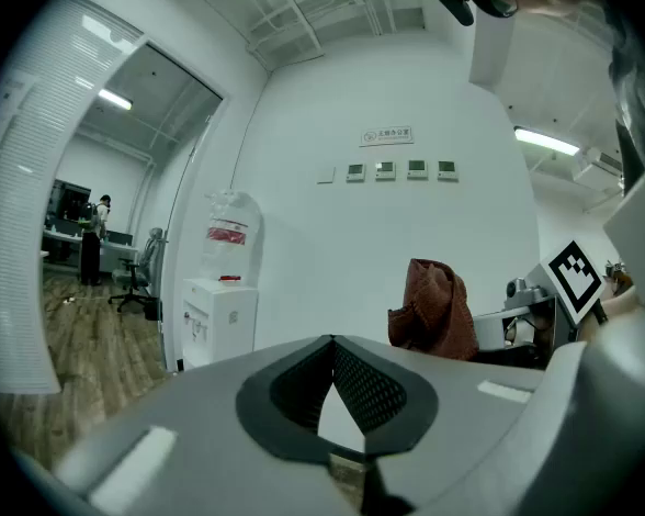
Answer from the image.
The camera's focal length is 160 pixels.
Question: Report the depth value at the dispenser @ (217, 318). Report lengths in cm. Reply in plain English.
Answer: From the viewpoint of this photo, the dispenser @ (217, 318) is 62.1 centimeters away.

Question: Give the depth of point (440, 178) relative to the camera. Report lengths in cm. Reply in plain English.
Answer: The distance between the lens and point (440, 178) is 52.9 centimeters.

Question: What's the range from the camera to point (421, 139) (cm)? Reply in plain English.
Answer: Point (421, 139) has a depth from the camera of 56.8 centimeters.

